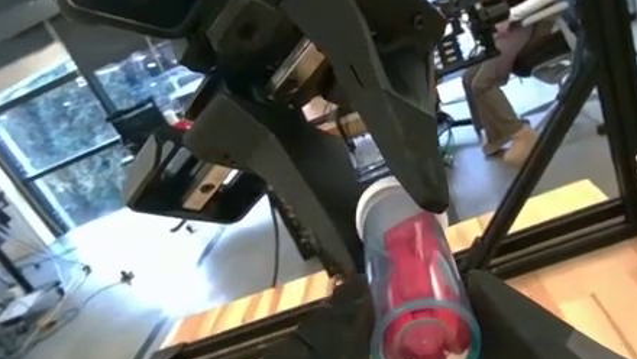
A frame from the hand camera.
Q: Quick one: depth of pixel (388, 245) (centimeters)? Roughly is fine.
A: I'd estimate 11cm.
Q: camera distance: pixel (287, 25) less than pixel (471, 324)? Answer yes or no.
A: No.
Q: is pixel (58, 277) further away than 310cm from cam
Answer yes or no.
A: Yes.
Q: Pick the farther one: pixel (458, 345) or pixel (93, 342).
A: Pixel (93, 342), I'd say.
